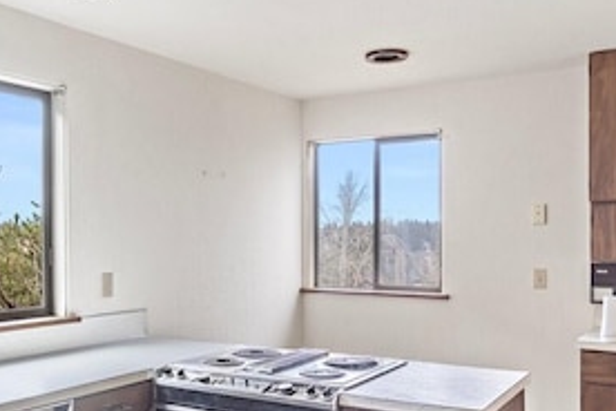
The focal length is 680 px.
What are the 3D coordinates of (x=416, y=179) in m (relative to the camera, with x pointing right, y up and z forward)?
(0.68, 0.15, 4.51)

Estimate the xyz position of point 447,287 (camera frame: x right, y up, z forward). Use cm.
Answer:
(85, -51, 430)

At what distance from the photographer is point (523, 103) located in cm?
412

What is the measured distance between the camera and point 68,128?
2997 millimetres

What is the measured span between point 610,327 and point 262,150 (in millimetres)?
2207

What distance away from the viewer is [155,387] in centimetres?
250

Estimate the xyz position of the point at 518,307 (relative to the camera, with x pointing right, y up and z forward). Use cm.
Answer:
(121, -60, 408)

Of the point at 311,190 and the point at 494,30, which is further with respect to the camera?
the point at 311,190

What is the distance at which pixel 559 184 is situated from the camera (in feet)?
13.1

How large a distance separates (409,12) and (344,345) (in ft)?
7.81

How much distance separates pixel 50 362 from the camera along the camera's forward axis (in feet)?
8.54

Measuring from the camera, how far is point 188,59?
3.64 metres

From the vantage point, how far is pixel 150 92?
11.5ft

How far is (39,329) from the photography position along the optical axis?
277 centimetres

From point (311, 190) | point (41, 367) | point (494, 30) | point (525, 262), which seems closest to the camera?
point (41, 367)

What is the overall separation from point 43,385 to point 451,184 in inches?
112

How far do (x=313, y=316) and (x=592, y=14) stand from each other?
2567mm

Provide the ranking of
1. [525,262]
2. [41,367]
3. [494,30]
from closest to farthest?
[41,367] → [494,30] → [525,262]

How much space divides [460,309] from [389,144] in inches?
45.8

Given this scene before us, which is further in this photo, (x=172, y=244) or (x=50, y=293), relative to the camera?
(x=172, y=244)

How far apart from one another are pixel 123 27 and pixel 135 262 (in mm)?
1108

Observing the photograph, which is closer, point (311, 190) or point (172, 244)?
point (172, 244)

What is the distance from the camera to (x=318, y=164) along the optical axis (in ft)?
16.0
